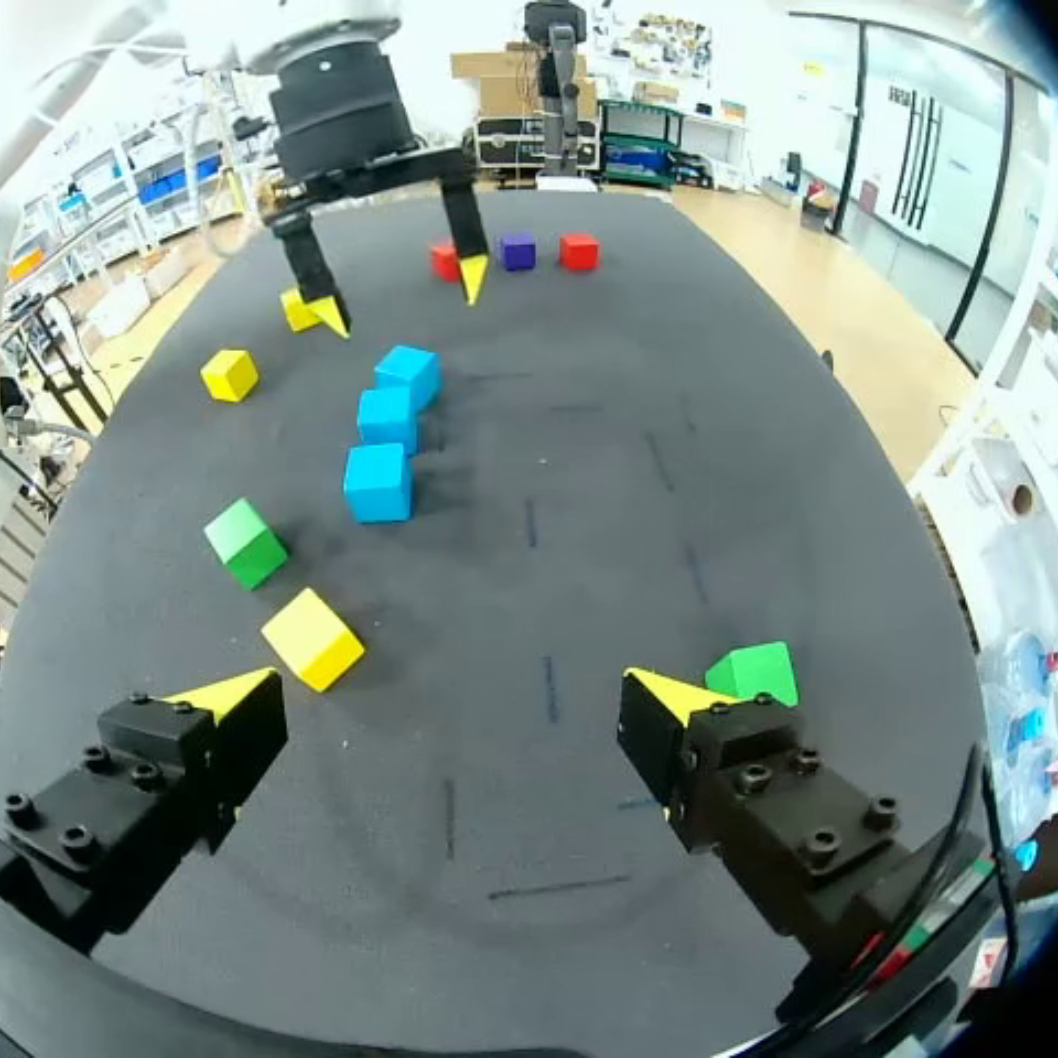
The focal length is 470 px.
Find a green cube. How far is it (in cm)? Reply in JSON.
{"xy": [245, 545], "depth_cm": 21.3}
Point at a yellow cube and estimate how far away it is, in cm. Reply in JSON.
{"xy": [309, 638], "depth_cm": 18.3}
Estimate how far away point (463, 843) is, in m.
0.16
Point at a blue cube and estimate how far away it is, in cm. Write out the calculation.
Pixel: (378, 483)
Opposite edges: (378, 446), (378, 521)
Size in the image = 521 - 446 = 75 px
Real size ≈ 4.0 cm
Depth = focal length * real size / size in the image = 470 * 4.0 / 75 = 25.1 cm
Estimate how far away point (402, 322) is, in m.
0.37
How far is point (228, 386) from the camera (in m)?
0.32
